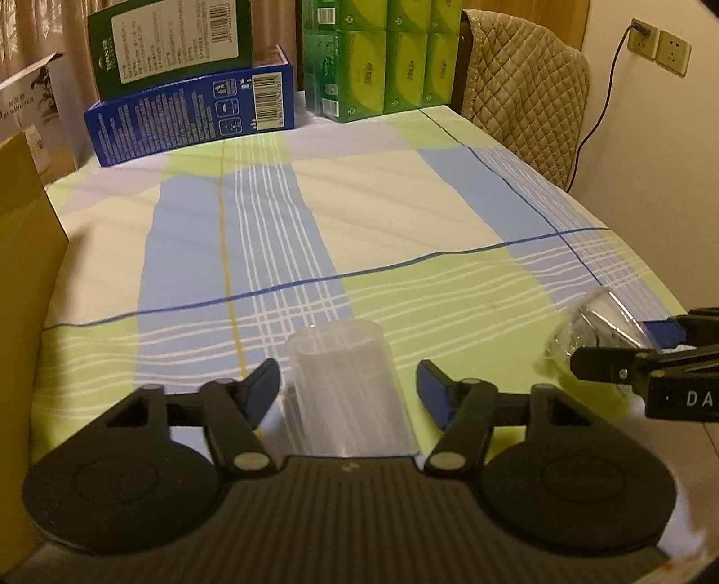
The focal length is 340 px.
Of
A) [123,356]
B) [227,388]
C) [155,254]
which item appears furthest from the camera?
[155,254]

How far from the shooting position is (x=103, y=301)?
0.667 feet

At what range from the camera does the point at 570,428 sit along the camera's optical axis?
0.06 m

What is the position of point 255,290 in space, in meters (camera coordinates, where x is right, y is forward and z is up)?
(-0.063, 0.219, -0.004)

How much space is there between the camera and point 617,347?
13.3cm

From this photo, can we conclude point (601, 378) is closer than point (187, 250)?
Yes

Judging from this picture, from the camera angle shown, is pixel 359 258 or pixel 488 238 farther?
pixel 488 238

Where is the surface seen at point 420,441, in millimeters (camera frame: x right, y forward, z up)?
(36, 157, -81)

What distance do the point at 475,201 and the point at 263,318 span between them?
22.5 centimetres

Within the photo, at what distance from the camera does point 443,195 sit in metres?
0.30

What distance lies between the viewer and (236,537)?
3.9 centimetres

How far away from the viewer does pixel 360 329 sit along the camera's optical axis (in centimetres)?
20.3

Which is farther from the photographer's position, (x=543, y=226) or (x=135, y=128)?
(x=135, y=128)

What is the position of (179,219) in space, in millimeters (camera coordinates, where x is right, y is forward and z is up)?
(-151, 267, 58)

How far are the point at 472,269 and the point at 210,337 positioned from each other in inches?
7.46

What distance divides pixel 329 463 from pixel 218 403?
4.0 cm

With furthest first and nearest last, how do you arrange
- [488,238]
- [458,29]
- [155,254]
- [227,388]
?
[458,29] > [488,238] > [155,254] > [227,388]

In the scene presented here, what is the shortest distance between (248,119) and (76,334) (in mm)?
318

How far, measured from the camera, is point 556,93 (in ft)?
1.87

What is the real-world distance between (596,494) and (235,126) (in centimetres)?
45.3

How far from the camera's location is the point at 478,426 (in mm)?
72

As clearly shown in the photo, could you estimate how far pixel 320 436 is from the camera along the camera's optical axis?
0.16 metres

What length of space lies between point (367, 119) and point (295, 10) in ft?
3.24
